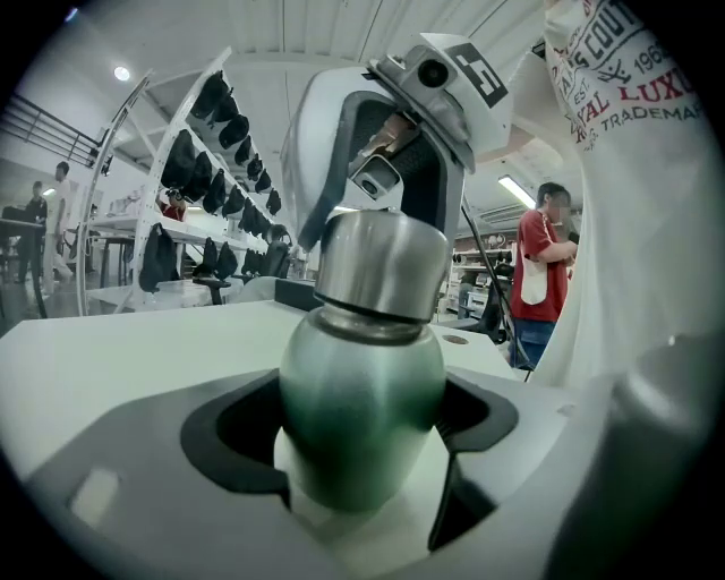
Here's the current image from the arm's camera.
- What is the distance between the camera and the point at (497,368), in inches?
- About 8.5in from the camera.
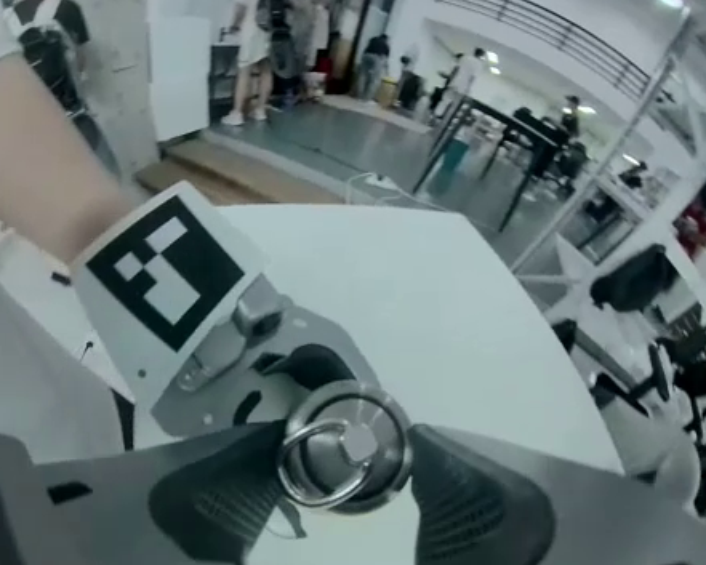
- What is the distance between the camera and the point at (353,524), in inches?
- About 5.5in from the camera.
